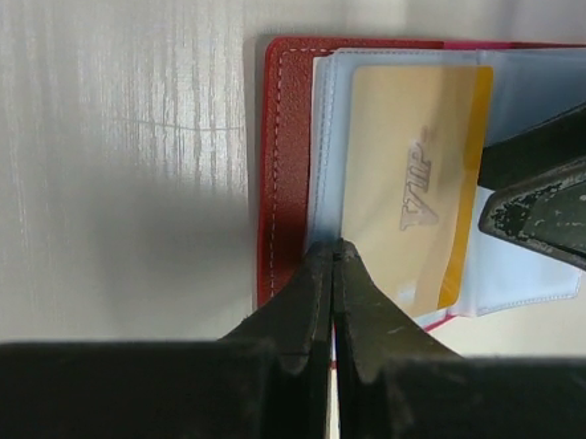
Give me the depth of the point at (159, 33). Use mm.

Its depth is about 112 millimetres.

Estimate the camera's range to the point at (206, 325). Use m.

It's 0.141 metres away.

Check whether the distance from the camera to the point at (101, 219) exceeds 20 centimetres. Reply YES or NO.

NO

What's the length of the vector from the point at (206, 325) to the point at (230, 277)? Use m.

About 0.014 metres, straight-line.

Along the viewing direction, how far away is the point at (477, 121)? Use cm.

About 16.2 centimetres from the camera.

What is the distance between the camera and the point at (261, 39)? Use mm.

124 millimetres.

